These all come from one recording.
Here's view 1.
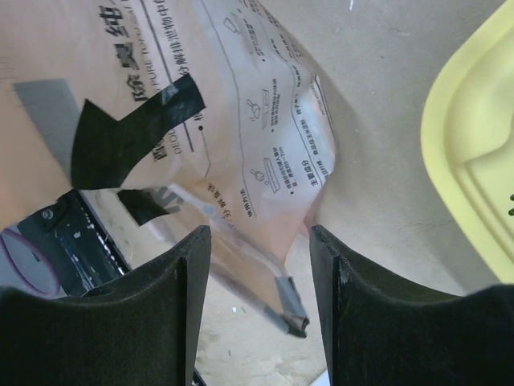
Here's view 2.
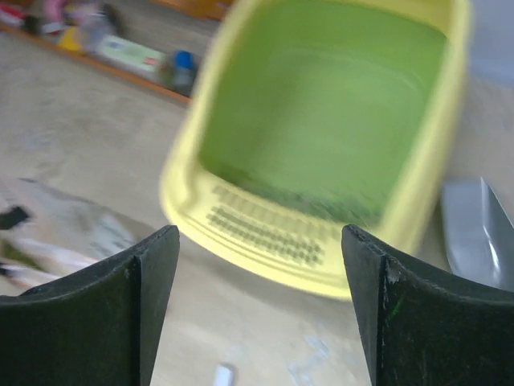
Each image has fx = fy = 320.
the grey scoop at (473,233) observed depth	0.37m
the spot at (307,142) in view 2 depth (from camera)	0.44m
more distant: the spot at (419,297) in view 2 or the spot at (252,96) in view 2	the spot at (252,96) in view 2
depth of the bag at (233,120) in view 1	0.17m
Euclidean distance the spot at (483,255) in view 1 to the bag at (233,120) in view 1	0.16m
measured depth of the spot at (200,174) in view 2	0.35m
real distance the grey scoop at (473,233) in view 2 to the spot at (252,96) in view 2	0.34m
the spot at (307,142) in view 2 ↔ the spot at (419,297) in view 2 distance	0.38m
